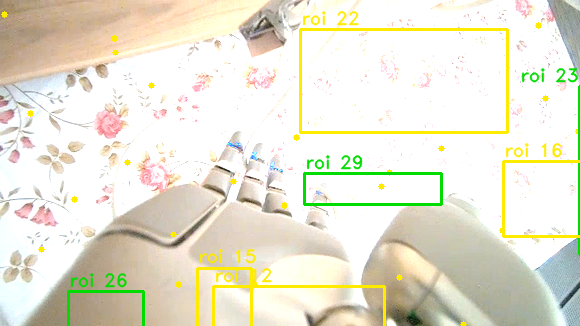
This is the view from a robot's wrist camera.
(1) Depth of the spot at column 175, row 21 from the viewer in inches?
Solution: 13.1 inches from the camera.
